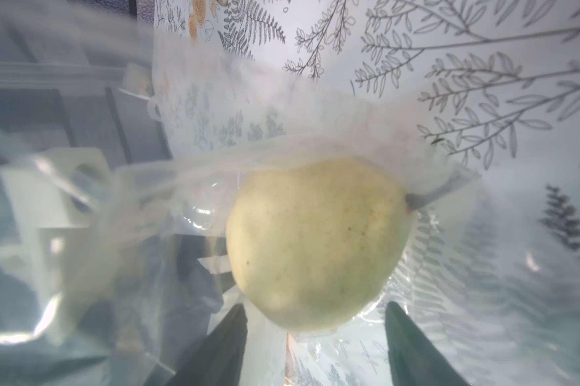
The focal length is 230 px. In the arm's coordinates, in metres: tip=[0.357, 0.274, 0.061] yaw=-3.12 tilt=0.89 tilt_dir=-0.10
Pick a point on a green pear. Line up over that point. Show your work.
Green pear: at (319, 222)
Where the gripper would land: (313, 315)
Error right in the image ≈ -0.005 m, ignoring height (the point only appears right of the landing spot because of the viewpoint)
Error up in the image ≈ 0.036 m
Image right, in the arm's axes = (cos(yaw), sin(yaw)) = (cos(-3.12), sin(-3.12)) = (-1.000, -0.022)
Image up, in the arm's axes = (-sin(yaw), cos(yaw)) = (0.022, -1.000)
Move = error right · image right + error up · image up = -0.005 · (-1.000, -0.022) + 0.036 · (0.022, -1.000) = (0.006, -0.036) m
New position = tip + move = (0.357, 0.274) + (0.006, -0.036) = (0.363, 0.238) m
Distance to move = √(0.006² + (-0.036)²) = 0.036 m
Lined up before the move (within 0.02 m)? 0.036 ≥ 0.02, so no
